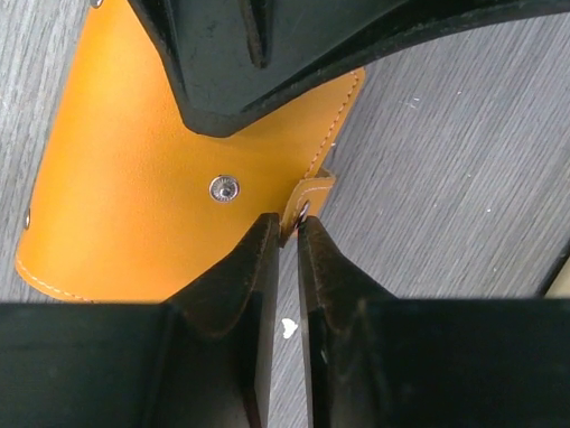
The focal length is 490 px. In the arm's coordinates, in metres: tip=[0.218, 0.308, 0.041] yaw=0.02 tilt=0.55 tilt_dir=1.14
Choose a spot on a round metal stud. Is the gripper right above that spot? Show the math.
Round metal stud: pixel (223, 188)
Going straight down, the gripper lands at: (266, 187)
Gap right in the image: about -0.018 m
Gap up in the image: about 0.012 m
Image right, in the arm's axes = (cos(yaw), sin(yaw)) = (cos(0.02), sin(0.02)) = (1.000, 0.020)
Image up, in the arm's axes = (-sin(yaw), cos(yaw)) = (-0.020, 1.000)
Move = gap right * image right + gap up * image up = -0.018 * (1.000, 0.020) + 0.012 * (-0.020, 1.000) = (-0.018, 0.012) m
New position = tip + move = (0.218, 0.308) + (-0.018, 0.012) = (0.200, 0.320) m
Distance to move = sqrt((-0.018)^2 + 0.012^2) = 0.022 m
Lined up (within 0.02 m)? 0.022 >= 0.02, so no
